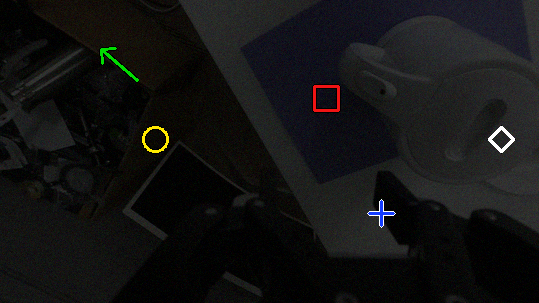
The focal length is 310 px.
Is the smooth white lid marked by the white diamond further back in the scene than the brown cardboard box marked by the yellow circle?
no
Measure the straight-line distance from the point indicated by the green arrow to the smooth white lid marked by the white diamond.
Close to 79.3 cm.
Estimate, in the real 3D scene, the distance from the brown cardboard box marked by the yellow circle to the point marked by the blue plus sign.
Best guess: 93.2 cm.
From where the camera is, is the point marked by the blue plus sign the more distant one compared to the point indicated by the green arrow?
no
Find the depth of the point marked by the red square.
I'd say 45.6 cm.
